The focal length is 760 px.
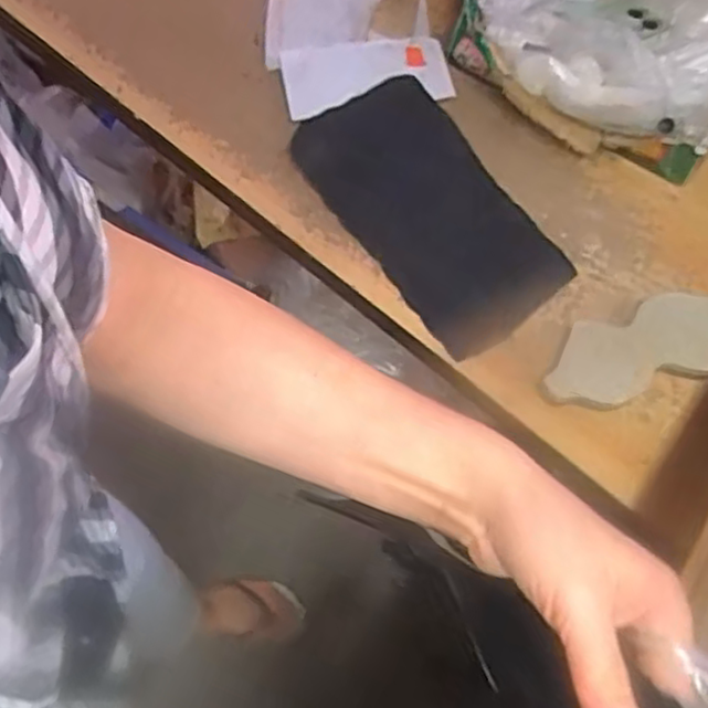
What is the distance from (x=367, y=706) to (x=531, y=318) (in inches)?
29.62

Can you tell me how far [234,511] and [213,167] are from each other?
72.8 centimetres

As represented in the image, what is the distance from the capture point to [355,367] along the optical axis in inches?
14.00

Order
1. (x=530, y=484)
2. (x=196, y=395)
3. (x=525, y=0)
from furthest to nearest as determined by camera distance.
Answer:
(x=525, y=0)
(x=196, y=395)
(x=530, y=484)

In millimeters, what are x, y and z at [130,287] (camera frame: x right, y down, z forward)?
(-104, -31, 347)

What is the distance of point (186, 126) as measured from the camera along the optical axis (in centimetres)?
81.0

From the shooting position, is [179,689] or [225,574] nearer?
[179,689]

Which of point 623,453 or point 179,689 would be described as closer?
point 623,453

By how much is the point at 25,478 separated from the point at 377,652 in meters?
1.062

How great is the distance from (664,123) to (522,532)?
0.518 metres

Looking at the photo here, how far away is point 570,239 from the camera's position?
0.754m

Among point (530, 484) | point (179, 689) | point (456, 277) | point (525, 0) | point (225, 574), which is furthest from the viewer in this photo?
point (225, 574)

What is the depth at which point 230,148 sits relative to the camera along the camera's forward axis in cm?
79.2

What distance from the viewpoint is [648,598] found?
0.303m

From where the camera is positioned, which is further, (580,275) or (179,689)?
(179,689)

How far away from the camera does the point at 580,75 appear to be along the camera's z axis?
794mm

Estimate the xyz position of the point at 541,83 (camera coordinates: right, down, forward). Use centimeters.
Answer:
(19.1, -27.6, 78.0)

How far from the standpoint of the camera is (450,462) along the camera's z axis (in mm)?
332

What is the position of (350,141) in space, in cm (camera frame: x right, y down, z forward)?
(-0.4, -22.1, 79.0)

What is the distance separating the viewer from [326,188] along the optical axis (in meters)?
0.770

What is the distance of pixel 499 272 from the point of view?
29.10 inches

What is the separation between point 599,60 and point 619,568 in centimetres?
64.3

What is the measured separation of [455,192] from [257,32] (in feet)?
1.063
